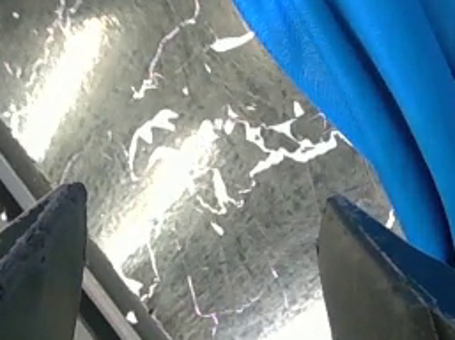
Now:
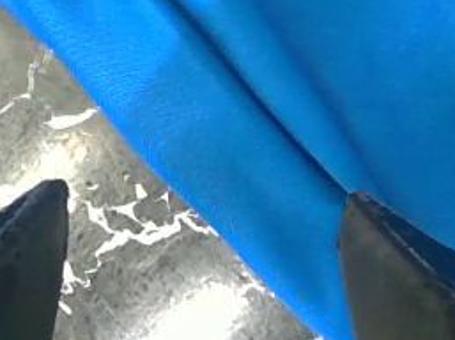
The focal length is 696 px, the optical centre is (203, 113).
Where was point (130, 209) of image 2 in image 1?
[287, 127]
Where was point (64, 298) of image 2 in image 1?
[216, 221]
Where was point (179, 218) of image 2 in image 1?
[335, 134]
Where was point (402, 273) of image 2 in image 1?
on the gripper
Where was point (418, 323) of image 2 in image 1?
on the gripper
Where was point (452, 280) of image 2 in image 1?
on the gripper
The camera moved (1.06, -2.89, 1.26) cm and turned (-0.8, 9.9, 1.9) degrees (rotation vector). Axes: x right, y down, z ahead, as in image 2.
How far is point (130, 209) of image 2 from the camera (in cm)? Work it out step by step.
In image 1: (287, 127)
Lens distortion: small
Without the rotation = (287, 127) rotated by (0.8, -9.9, -1.9) degrees = (167, 116)
Parallax in y = 116 − 209 = -93 px
Pixels from centre = 116 − 113 = 3 px
Depth = (focal length × move down − pixels from centre × move ahead) ÷ parallax = (696 × (-2.89) − 3 × 1.26) ÷ (-93) = (-2011.44 − 3.78) ÷ (-93) = -2015.22 ÷ (-93) = 21.7 cm
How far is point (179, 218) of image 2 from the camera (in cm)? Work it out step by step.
In image 1: (335, 134)
Lens distortion: small
Without the rotation = (335, 134) rotated by (0.8, -9.9, -1.9) degrees = (214, 122)
Parallax in y = 122 − 218 = -96 px
Pixels from centre = 122 − 113 = 9 px
Depth = (focal length × move down − pixels from centre × move ahead) ÷ parallax = (696 × (-2.89) − 9 × 1.26) ÷ (-96) = (-2011.44 − 11.34) ÷ (-96) = -2022.78 ÷ (-96) = 21.1 cm
